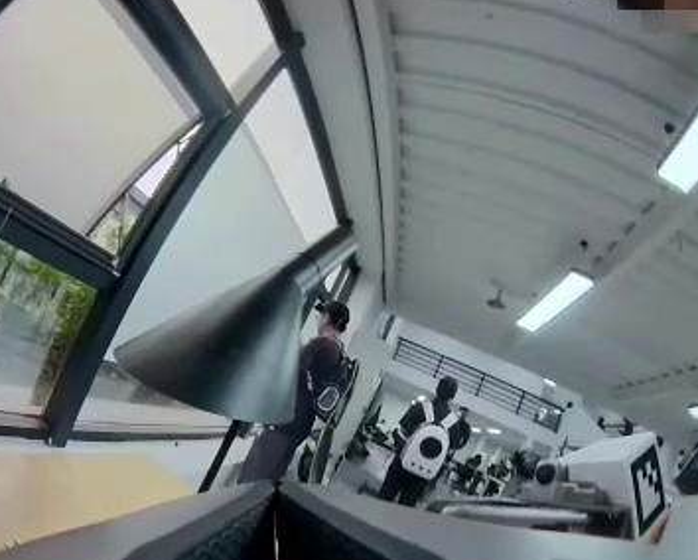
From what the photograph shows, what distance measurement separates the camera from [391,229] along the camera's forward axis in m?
3.089

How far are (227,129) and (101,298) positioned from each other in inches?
32.83

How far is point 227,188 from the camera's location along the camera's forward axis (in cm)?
136.2

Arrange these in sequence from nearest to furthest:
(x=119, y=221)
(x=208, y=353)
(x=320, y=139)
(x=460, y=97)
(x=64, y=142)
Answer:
1. (x=208, y=353)
2. (x=64, y=142)
3. (x=119, y=221)
4. (x=460, y=97)
5. (x=320, y=139)

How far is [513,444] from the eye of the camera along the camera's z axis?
13.433 feet

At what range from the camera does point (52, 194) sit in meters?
0.744

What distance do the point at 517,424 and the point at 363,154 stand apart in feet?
14.696

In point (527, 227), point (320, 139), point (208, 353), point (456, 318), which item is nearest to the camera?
point (208, 353)

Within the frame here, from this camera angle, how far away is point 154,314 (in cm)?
109.2

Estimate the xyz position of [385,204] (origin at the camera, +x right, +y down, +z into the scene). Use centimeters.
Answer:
(33.3, -67.9, 274.9)

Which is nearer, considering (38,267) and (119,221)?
(38,267)

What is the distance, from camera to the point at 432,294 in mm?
4346

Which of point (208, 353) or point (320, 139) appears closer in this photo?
point (208, 353)

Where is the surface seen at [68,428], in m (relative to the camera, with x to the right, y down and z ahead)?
(-0.981, 0.503, 0.658)

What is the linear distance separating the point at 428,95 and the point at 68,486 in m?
2.366

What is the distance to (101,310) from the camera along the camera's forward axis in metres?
0.789

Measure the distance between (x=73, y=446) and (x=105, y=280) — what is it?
27.25 inches

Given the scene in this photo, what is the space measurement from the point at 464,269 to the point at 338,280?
144.3 cm

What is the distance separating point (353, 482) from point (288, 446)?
265.5 cm

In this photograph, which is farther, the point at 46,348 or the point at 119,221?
the point at 119,221

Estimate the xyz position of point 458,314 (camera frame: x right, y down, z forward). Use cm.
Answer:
(166.8, 48.4, 456.2)

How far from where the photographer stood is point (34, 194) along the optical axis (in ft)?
2.251

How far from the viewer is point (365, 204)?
2686mm
